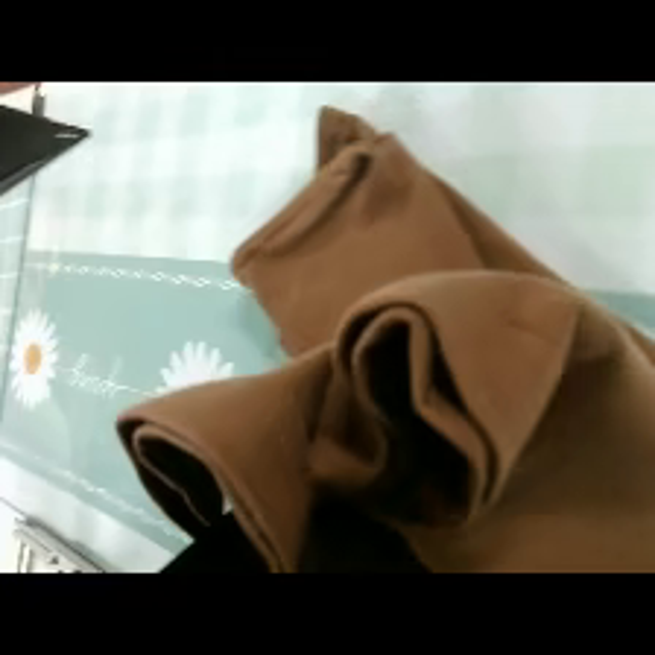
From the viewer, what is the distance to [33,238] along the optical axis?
84.0cm

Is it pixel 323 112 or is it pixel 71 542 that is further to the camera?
pixel 71 542

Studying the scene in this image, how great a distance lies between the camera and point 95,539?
2.282 ft

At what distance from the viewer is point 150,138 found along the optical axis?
2.221 feet

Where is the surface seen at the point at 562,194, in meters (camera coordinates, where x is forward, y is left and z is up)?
(0.382, -0.158, 0.097)

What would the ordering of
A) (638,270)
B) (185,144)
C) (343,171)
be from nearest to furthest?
(638,270) < (343,171) < (185,144)

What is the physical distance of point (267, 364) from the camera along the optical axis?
54.2 cm

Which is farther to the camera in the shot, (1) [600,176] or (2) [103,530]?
(2) [103,530]

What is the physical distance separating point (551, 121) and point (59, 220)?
1.924ft

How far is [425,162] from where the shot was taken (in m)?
0.446

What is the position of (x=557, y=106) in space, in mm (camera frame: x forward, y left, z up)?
(388, -157, 149)

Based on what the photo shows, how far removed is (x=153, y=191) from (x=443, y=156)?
13.14 inches

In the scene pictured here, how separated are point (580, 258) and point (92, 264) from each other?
532mm

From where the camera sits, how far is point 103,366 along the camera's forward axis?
2.339ft

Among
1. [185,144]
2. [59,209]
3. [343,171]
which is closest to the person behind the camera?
[343,171]

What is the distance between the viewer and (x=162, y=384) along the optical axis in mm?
639

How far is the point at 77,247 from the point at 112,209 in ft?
0.250

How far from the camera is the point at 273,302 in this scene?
50.8 cm

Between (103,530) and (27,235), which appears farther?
(27,235)

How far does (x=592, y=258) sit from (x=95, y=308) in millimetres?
523

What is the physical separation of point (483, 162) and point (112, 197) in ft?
1.434

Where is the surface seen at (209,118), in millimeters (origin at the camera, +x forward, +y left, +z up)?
(613, 69, 226)

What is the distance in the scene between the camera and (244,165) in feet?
1.899
